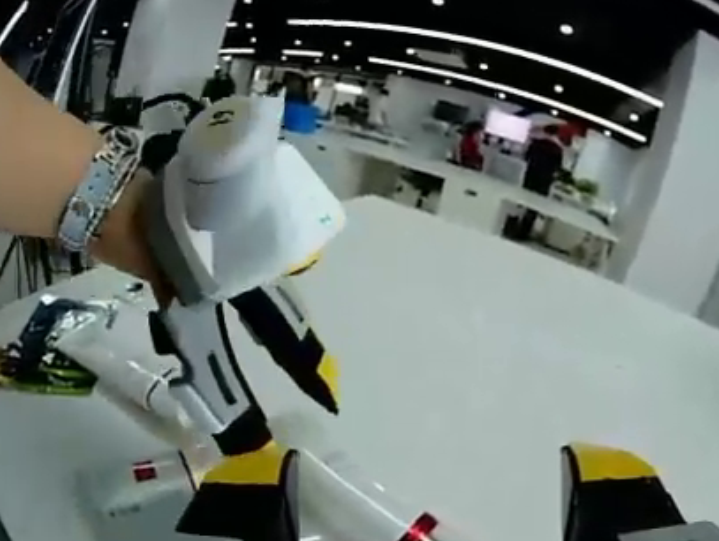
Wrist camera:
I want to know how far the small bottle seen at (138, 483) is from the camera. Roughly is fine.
19 cm.
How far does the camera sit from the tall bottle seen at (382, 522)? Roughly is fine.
21 cm.
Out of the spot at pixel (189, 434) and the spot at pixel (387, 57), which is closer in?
The spot at pixel (189, 434).
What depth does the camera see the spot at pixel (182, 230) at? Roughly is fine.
13 cm.
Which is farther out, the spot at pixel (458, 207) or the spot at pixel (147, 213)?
The spot at pixel (458, 207).
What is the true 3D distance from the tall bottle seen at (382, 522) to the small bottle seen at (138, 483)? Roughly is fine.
17 cm.
